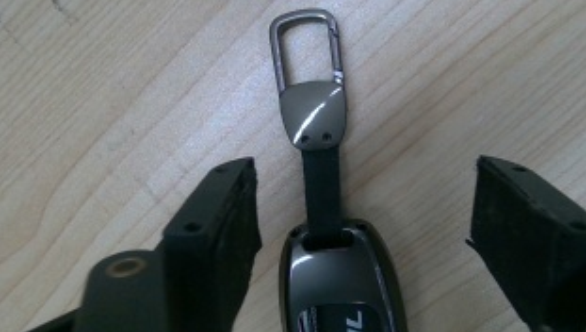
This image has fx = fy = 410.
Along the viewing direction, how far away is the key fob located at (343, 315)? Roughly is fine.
roughly 13 centimetres
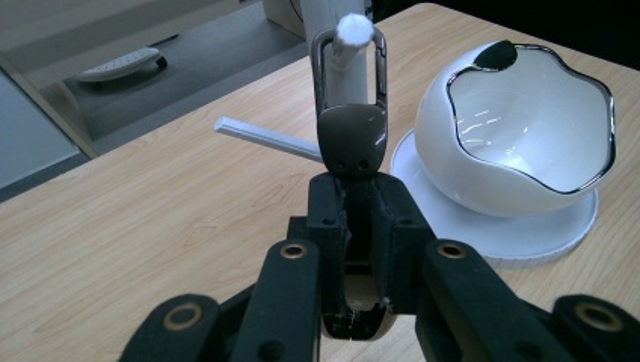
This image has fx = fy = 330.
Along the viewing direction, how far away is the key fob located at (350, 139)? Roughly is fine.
roughly 10 centimetres
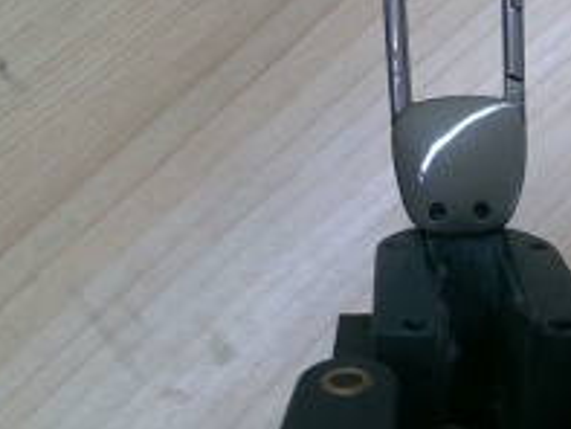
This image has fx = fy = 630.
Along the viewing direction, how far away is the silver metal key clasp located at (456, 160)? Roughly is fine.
roughly 10 centimetres
